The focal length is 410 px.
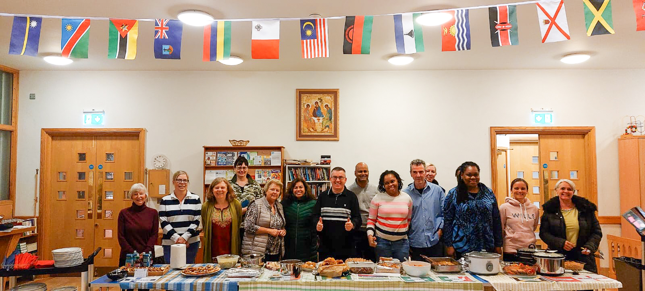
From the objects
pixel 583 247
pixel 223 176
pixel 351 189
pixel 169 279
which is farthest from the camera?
pixel 223 176

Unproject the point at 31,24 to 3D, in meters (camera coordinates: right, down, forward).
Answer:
(-2.52, -1.04, 3.58)

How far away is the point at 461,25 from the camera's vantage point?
11.8ft

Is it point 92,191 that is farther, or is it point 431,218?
point 92,191

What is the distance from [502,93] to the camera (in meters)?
6.32

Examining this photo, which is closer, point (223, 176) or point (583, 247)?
point (583, 247)

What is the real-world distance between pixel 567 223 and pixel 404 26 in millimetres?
2380

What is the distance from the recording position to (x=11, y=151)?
6.23 metres

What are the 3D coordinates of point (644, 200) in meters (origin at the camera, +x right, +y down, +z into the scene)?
(4.51, 0.77, 5.81)

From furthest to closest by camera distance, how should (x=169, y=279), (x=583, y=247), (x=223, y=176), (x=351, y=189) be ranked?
(x=223, y=176) > (x=351, y=189) > (x=583, y=247) > (x=169, y=279)

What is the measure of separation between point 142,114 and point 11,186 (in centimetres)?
218

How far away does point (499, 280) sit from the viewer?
313 cm

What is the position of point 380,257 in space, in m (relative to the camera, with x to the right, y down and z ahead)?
(0.53, 1.01, 3.76)

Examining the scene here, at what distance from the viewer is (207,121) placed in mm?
6355

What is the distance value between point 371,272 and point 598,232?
2.16 meters

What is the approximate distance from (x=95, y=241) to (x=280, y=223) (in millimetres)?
3812

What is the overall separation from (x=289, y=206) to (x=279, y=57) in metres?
2.35

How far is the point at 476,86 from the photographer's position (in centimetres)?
634

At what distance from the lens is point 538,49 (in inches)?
209

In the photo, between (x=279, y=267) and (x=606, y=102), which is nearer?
(x=279, y=267)

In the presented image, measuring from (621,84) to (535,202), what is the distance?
2333 millimetres

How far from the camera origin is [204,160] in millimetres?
5918

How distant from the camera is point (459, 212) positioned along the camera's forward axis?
12.4 feet
